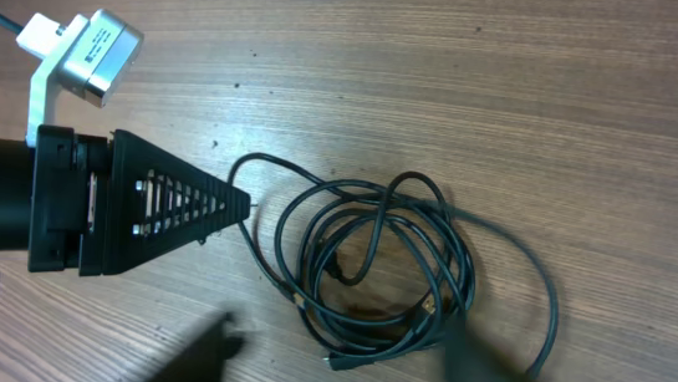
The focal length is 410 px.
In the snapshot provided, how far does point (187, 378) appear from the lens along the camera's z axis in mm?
70

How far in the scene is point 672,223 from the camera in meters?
0.29

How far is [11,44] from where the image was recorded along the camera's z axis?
22.65 inches

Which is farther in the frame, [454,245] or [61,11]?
[61,11]

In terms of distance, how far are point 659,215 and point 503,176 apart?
11.4 cm

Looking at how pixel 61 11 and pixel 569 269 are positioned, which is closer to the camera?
pixel 569 269

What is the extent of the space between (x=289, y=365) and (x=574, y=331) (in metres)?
0.23

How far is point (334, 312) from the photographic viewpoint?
13.24 inches

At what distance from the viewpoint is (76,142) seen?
0.591 feet

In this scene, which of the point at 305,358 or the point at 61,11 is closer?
the point at 305,358

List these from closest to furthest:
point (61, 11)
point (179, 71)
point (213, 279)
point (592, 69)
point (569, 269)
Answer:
point (569, 269) < point (592, 69) < point (213, 279) < point (179, 71) < point (61, 11)

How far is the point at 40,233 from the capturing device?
0.17 metres

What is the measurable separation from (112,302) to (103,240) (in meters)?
0.31

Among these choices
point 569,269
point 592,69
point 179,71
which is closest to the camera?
point 569,269

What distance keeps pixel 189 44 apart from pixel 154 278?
26.8 cm

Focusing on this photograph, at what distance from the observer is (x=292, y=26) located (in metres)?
0.43

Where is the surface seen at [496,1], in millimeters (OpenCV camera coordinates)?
(146, -174, 366)

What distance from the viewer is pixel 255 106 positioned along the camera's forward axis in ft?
1.40

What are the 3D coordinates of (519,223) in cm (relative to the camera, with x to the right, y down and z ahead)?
(14.6, 2.6, 32.5)

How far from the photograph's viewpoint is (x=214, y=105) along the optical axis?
44.3 cm

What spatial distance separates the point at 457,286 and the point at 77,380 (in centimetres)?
40.7

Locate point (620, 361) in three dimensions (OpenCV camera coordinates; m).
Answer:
(0.202, 0.123, 0.288)

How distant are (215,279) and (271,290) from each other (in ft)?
0.21
